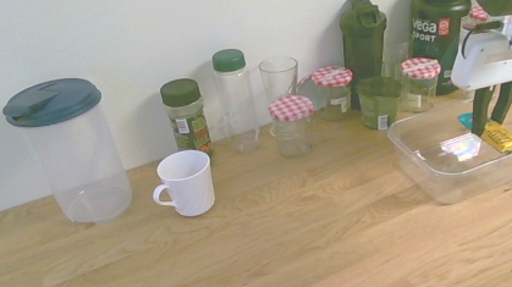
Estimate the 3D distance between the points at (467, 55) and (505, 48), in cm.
6.7
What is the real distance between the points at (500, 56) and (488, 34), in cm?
4.3
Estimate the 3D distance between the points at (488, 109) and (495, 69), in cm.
7.6
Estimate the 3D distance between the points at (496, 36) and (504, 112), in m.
0.151
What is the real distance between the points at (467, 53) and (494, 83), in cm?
8.4
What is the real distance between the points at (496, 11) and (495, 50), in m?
0.132
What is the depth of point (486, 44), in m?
0.683
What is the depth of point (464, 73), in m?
0.697
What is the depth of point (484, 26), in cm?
68.4
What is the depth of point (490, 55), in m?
0.703
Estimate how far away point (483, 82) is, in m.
0.722
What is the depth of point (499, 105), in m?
0.803
